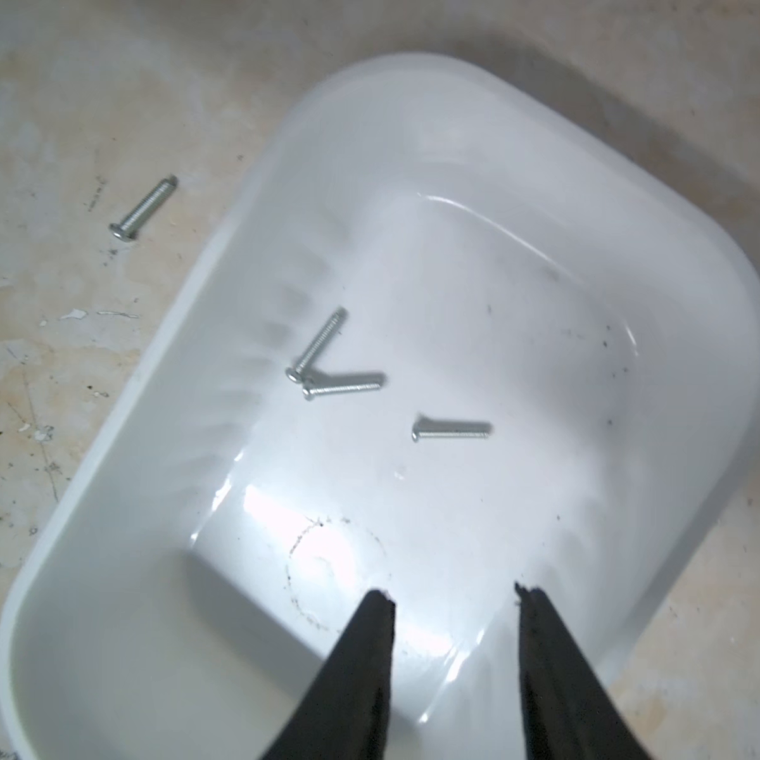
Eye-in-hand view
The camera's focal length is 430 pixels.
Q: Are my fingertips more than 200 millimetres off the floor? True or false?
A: False.
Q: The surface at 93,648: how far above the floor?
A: 49 millimetres.
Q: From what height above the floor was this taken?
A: 186 millimetres.
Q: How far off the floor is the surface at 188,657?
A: 19 millimetres.
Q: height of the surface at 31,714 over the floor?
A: 70 millimetres.
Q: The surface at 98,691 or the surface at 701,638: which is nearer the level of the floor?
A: The surface at 701,638.
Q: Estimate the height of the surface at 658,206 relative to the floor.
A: 67 millimetres.
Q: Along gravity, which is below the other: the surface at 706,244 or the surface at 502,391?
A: The surface at 502,391.
